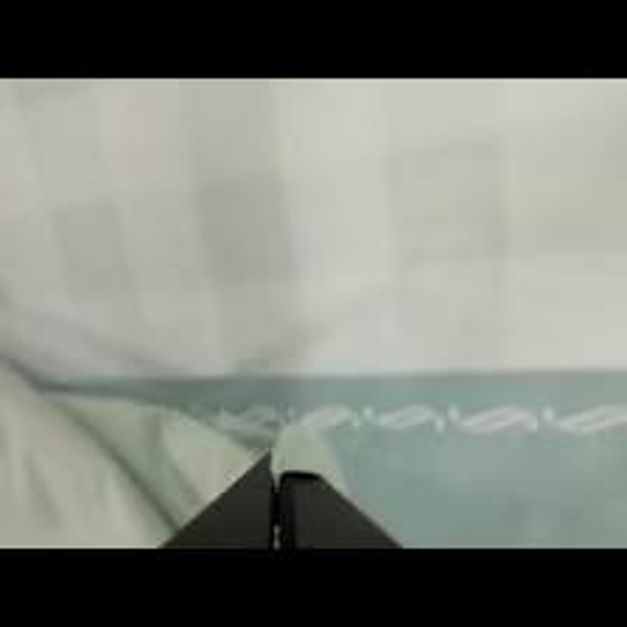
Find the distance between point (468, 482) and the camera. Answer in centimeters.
approximately 26.1 centimeters

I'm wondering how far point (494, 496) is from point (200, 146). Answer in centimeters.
approximately 18.3 centimeters

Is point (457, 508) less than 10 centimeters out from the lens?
no

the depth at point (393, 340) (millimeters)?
approximately 253 millimeters

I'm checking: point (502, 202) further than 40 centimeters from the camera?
no

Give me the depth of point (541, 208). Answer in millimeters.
approximately 217 millimeters

